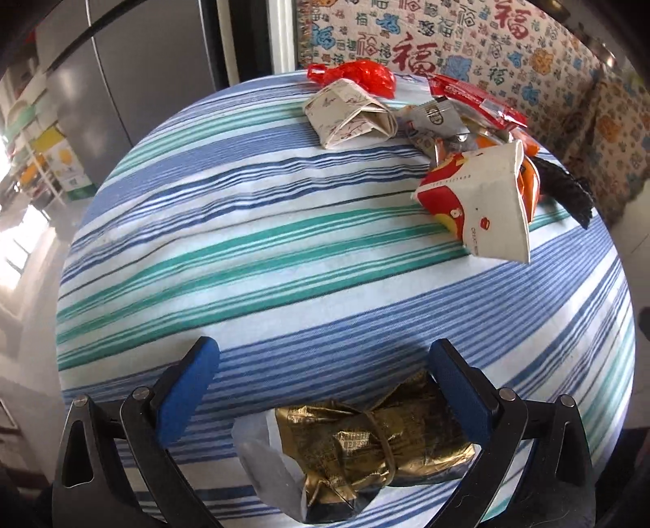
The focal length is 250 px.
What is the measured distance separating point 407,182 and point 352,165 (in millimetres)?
50

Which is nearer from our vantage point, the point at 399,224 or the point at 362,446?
the point at 362,446

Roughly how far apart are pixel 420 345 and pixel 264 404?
89 mm

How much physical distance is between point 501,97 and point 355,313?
0.807 m

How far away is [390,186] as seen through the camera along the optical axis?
7.51 inches

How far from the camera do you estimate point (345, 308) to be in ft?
0.462

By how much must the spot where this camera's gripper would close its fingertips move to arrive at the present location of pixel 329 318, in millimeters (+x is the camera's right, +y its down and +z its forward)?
(3, -8, 7)

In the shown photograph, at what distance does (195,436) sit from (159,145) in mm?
306

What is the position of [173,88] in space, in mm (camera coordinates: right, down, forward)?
(-407, -492, 458)

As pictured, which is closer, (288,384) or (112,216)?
(288,384)

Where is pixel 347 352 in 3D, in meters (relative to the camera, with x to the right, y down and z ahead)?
(0.013, 0.044, 0.128)

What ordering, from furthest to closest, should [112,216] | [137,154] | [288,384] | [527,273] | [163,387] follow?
[137,154], [112,216], [527,273], [288,384], [163,387]

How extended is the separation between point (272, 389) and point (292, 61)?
0.681m

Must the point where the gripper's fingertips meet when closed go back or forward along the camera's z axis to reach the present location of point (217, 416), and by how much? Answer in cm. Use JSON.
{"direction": "back", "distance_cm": 2.3}

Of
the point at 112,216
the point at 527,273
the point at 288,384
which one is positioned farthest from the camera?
the point at 112,216

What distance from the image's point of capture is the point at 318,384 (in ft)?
0.392

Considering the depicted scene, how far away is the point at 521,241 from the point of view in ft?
0.371

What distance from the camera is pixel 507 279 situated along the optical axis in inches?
5.90

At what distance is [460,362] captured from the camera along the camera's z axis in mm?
85

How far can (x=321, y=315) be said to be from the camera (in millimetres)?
138

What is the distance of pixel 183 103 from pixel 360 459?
2.607 ft

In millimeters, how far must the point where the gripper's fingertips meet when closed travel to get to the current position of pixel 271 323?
29

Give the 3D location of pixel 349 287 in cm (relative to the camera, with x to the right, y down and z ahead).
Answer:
(1.5, 1.0, 14.7)

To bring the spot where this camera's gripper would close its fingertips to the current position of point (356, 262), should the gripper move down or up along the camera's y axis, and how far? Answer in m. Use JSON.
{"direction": "up", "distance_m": 0.040}

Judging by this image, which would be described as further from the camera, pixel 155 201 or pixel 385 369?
pixel 155 201

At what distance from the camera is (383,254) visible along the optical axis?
15.8 cm

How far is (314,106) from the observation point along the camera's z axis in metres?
0.224
